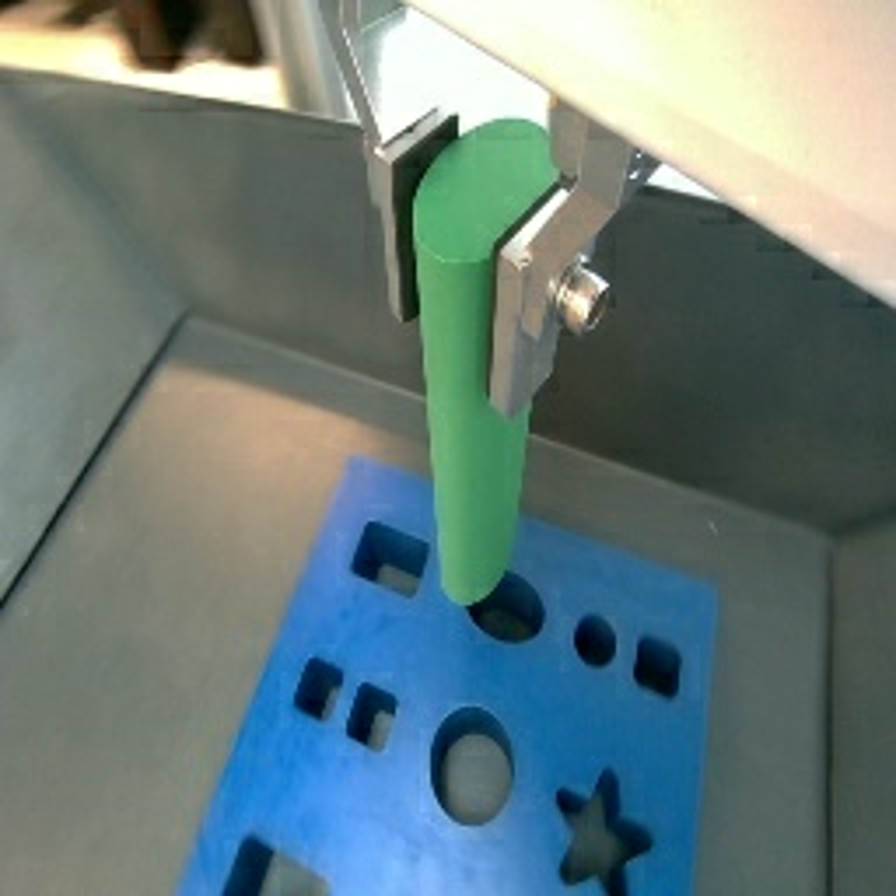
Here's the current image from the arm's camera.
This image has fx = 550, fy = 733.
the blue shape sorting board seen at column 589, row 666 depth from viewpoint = 293 mm
